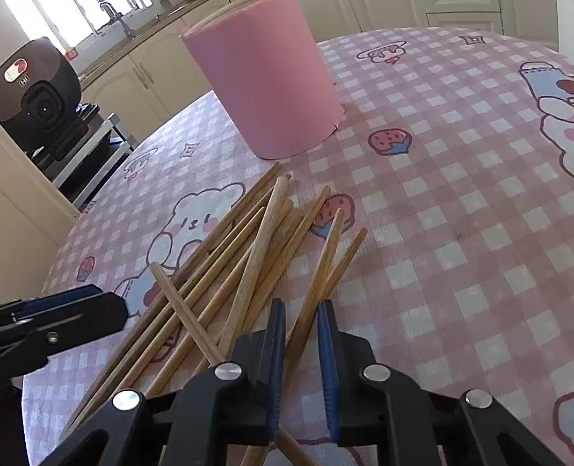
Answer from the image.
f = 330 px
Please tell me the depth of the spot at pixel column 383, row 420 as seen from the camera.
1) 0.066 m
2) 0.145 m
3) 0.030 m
1)

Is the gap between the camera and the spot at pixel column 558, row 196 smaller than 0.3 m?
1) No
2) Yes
2)

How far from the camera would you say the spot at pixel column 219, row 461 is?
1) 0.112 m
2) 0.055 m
2)

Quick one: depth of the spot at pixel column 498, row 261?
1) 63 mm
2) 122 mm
2)

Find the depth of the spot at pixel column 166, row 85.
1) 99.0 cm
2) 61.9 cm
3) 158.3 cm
3)

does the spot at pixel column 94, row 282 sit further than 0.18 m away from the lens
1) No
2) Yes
2)

